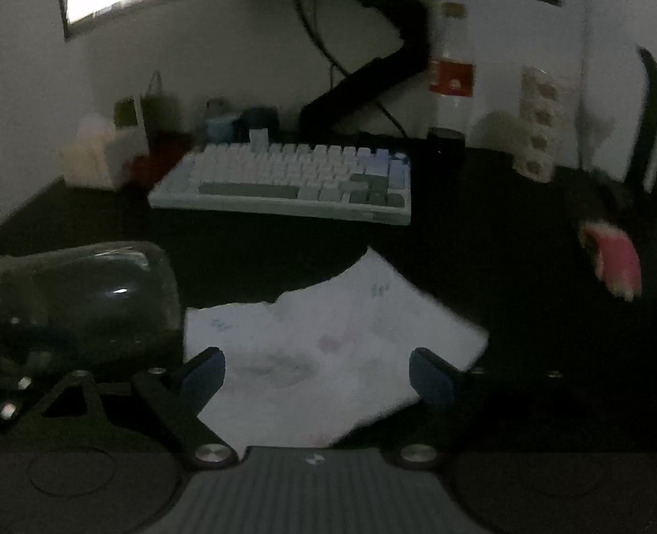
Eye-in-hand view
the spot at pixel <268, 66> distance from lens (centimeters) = 54
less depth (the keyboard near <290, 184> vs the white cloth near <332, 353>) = white cloth
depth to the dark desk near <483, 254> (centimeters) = 31
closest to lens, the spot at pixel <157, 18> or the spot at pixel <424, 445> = spot at pixel <424, 445>
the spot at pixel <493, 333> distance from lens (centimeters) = 24
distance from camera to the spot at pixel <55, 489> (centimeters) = 3
